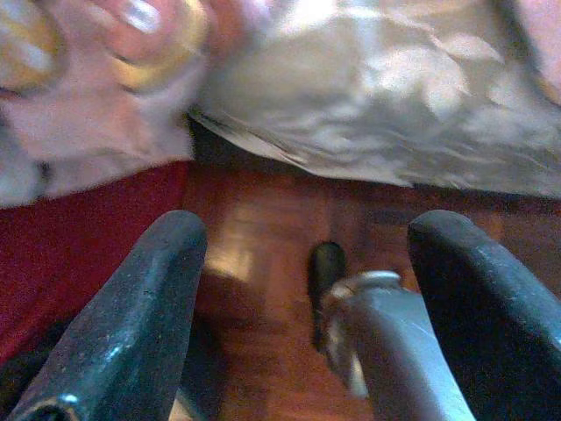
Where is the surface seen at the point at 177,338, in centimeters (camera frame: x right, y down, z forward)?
(-2.2, 2.7, 7.6)

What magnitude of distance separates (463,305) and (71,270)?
0.46m

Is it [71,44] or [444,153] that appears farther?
[444,153]

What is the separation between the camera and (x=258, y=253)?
65.5 centimetres

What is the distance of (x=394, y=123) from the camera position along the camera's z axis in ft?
0.97

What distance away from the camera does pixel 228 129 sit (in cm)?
36.3

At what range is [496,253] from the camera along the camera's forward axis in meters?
0.07

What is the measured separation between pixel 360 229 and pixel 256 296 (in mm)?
230

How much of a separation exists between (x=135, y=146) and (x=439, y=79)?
0.750 feet

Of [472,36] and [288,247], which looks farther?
[288,247]

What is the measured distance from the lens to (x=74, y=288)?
0.45m

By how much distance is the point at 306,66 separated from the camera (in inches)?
10.01

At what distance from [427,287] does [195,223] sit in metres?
0.06

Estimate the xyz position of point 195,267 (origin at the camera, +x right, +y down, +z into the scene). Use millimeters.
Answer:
(-21, 15, 91)

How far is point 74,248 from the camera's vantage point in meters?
0.42

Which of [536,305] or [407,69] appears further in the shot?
[407,69]

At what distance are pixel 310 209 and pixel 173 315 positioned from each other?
589 mm

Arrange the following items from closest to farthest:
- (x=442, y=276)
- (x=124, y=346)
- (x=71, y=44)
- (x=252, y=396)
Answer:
(x=124, y=346) → (x=442, y=276) → (x=71, y=44) → (x=252, y=396)

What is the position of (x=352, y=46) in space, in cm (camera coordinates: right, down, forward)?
(5.3, -11.5, 24.5)

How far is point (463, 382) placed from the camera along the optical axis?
0.07 metres

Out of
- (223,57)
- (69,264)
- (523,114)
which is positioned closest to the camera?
(223,57)

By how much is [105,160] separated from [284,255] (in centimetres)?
42.0

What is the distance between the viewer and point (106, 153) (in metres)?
0.27
